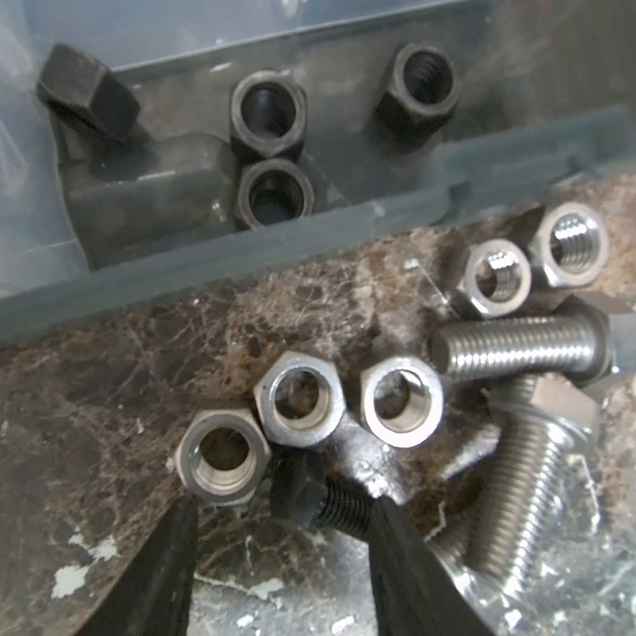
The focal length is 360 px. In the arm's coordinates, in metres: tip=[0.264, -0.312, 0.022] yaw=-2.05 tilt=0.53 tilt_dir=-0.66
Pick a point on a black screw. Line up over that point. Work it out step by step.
Black screw: pixel (311, 497)
Where the gripper would land: (278, 523)
Error right in the image ≈ 0.009 m
Error up in the image ≈ 0.007 m
Image right, in the arm's axes = (cos(yaw), sin(yaw)) = (cos(-2.05), sin(-2.05)) = (-0.461, -0.887)
Image up, in the arm's axes = (-sin(yaw), cos(yaw)) = (0.887, -0.461)
Move = error right × image right + error up × image up = 0.009 × (-0.461, -0.887) + 0.007 × (0.887, -0.461) = (0.002, -0.011) m
Goal = tip + move = (0.264, -0.312) + (0.002, -0.011) = (0.266, -0.323) m
Length of the move = √(0.002² + (-0.011)²) = 0.011 m
Already lined up (within 0.02 m)? 0.011 < 0.02, so yes
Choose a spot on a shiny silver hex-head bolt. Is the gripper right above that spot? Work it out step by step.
Shiny silver hex-head bolt: pixel (587, 343)
Where the gripper would land: (278, 523)
Error right in the image ≈ 0.085 m
Error up in the image ≈ 0.044 m
Image right, in the arm's axes = (cos(yaw), sin(yaw)) = (cos(-2.05), sin(-2.05)) = (-0.461, -0.887)
Image up, in the arm's axes = (-sin(yaw), cos(yaw)) = (0.887, -0.461)
Move = error right × image right + error up × image up = 0.085 × (-0.461, -0.887) + 0.044 × (0.887, -0.461) = (0.000, -0.096) m
Goal = tip + move = (0.264, -0.312) + (0.000, -0.096) = (0.264, -0.408) m
Length of the move = √(0.000² + (-0.096)²) = 0.096 m
Lined up (within 0.02 m)? 0.096 ≥ 0.02, so no
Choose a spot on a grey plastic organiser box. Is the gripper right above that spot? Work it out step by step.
Grey plastic organiser box: pixel (608, 87)
Where the gripper would land: (278, 523)
Error right in the image ≈ 0.085 m
Error up in the image ≈ 0.106 m
Image right, in the arm's axes = (cos(yaw), sin(yaw)) = (cos(-2.05), sin(-2.05)) = (-0.461, -0.887)
Image up, in the arm's axes = (-sin(yaw), cos(yaw)) = (0.887, -0.461)
Move = error right × image right + error up × image up = 0.085 × (-0.461, -0.887) + 0.106 × (0.887, -0.461) = (0.055, -0.124) m
Goal = tip + move = (0.264, -0.312) + (0.055, -0.124) = (0.319, -0.436) m
Length of the move = √(0.055² + (-0.124)²) = 0.136 m
Lined up (within 0.02 m)? 0.136 ≥ 0.02, so no
